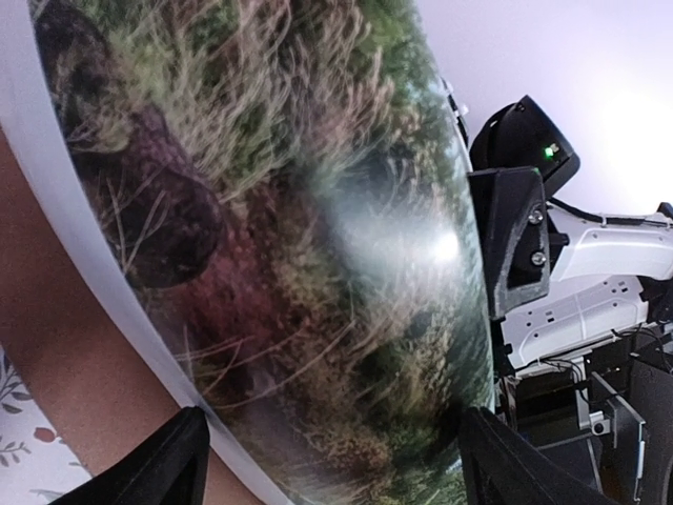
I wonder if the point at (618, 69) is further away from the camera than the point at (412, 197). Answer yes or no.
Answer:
yes
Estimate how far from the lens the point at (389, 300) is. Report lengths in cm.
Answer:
8.4
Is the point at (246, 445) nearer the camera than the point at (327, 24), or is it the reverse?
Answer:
point at (327, 24)
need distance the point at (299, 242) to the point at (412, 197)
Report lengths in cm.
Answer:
2.8
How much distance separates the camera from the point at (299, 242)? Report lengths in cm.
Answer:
7.7
